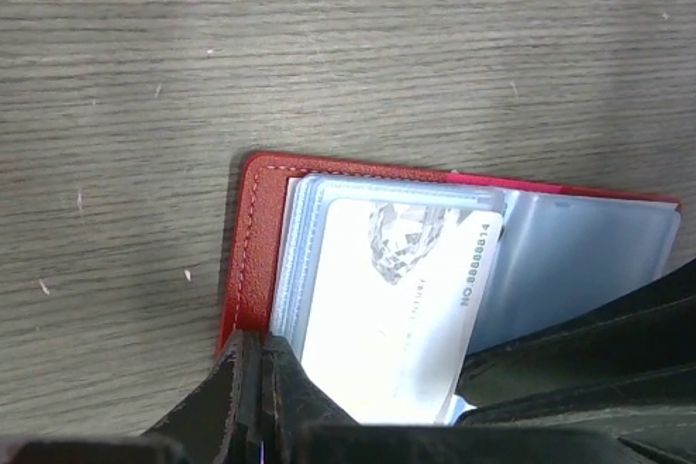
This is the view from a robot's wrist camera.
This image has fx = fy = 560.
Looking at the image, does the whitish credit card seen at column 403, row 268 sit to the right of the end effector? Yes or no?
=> Yes
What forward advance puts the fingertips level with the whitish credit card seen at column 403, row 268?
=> About 1.8 cm
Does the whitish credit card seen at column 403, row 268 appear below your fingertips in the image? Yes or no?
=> No
